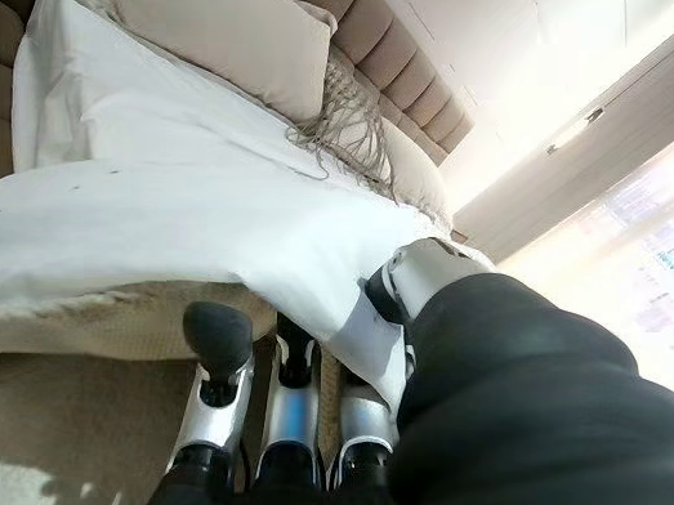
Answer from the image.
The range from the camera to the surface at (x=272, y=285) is 90 mm.
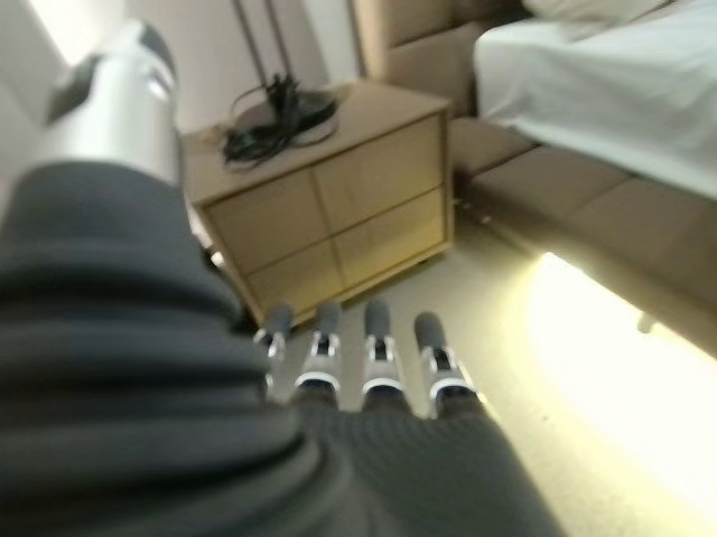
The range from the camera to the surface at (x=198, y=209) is 502 mm.
